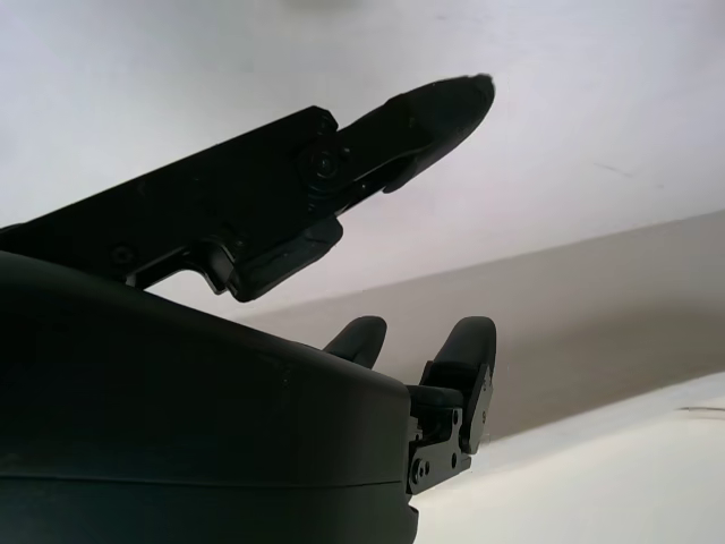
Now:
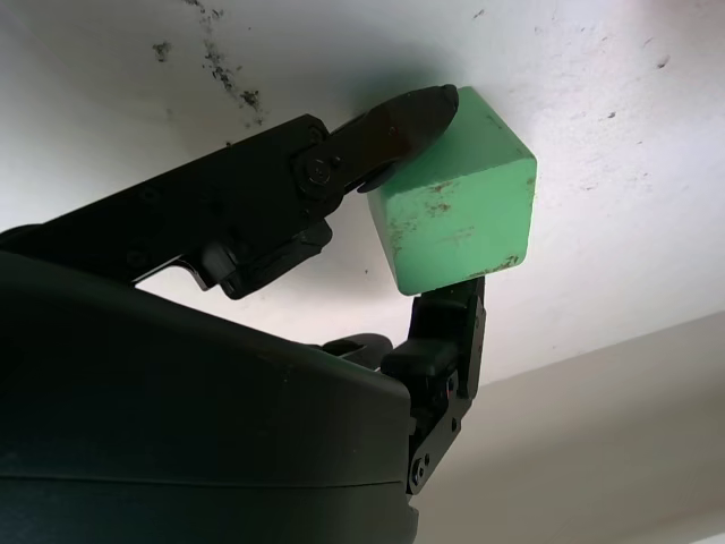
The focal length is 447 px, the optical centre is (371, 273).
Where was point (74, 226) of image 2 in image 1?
on the gripper
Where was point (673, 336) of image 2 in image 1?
[529, 264]
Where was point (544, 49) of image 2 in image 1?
out of view
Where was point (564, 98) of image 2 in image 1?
out of view
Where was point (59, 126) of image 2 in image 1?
out of view
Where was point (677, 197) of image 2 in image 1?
[511, 64]
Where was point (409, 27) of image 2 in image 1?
out of view
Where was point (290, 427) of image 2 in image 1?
on the gripper
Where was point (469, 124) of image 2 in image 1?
out of view
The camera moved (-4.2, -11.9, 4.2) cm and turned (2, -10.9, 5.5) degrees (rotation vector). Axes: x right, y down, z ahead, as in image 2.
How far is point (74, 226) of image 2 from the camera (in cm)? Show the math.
Same point in image 1: it moves with the camera, so can't triangulate
Depth ~ 6.6 cm
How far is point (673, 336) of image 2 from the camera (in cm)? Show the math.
Same point in image 1: (529, 264)
Lens distortion: small
Corrected for the turn = (529, 264) rotated by (-2, 10.9, -5.5) degrees = (632, 259)
Shift in y = 259 - 336 = -77 px
Pixels from centre = 259 - 273 = -14 px
Depth = (focal length * move down - pixels from centre * move ahead) / shift = (447 * (-11.9) - (-14) * 4.2) / (-77) = (-5319.3 - (-58.8)) / (-77) = -5260.5 / (-77) = 68.3 cm
